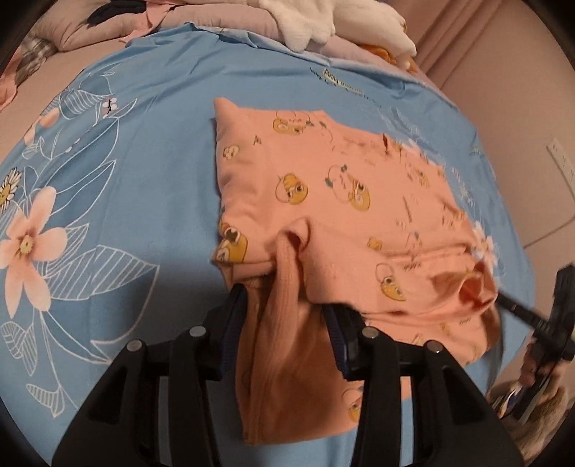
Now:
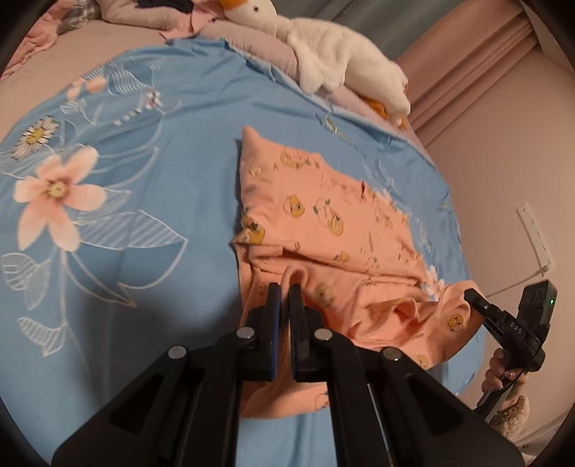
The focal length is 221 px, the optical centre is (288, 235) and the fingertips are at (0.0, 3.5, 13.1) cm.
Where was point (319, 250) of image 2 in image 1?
[340, 239]
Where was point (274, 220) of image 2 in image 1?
[263, 217]
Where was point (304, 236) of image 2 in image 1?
[315, 225]
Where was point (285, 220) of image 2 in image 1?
[281, 213]
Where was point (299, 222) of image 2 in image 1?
[303, 209]
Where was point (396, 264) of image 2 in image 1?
[441, 234]
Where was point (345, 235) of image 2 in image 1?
[374, 208]
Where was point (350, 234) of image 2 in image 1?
[380, 204]
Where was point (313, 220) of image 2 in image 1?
[327, 198]
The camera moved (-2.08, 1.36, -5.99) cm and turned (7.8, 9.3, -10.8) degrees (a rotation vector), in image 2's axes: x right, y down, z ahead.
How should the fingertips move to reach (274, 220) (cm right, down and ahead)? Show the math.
Same point in image 1: (263, 217)
Lens distortion: small
Without the rotation = (263, 217) rotated by (-7.8, -9.3, 10.8) degrees = (227, 239)
Disparity in x = 227 - 274 = -47 px
Pixels from centre = 227 - 288 = -61 px
Depth = (focal length * move right - pixels from centre * move ahead) / disparity = (221 * (-2.08) - (-61) * (-5.99)) / (-47) = (-459.68 - 365.39) / (-47) = -825.07 / (-47) = 17.6 cm
Right of the camera = (x - centre x) * depth / focal length = (274 - 288) * 17.6 / 221 = -1.1 cm
Down from the camera = (y - centre y) * depth / focal length = (220 - 235) * 17.6 / 221 = -1.2 cm
From the fingertips = (right, down, depth) - fingertips = (-1.1, -1.2, 17.6) - (0.0, 3.5, 13.1) = (-1.1, -4.7, 4.5) cm
Would the fingertips close on that exact spot? no
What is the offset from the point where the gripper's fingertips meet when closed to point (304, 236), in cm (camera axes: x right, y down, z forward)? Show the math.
Same point in image 1: (315, 225)
Lens distortion: small
Without the rotation = (315, 225) rotated by (-7.8, -9.3, 10.8) degrees = (278, 257)
Disparity in x = 278 - 304 = -26 px
Pixels from centre = 278 - 288 = -10 px
Depth = (focal length * move right - pixels from centre * move ahead) / disparity = (221 * (-2.08) - (-10) * (-5.99)) / (-26) = (-459.68 - 59.9) / (-26) = -519.58 / (-26) = 20.0 cm
Right of the camera = (x - centre x) * depth / focal length = (304 - 288) * 20.0 / 221 = 1.4 cm
Down from the camera = (y - centre y) * depth / focal length = (236 - 235) * 20.0 / 221 = 0.1 cm
From the fingertips = (right, down, depth) - fingertips = (1.4, 0.1, 20.0) - (0.0, 3.5, 13.1) = (1.4, -3.4, 6.9) cm
Would the fingertips close on that exact spot? no
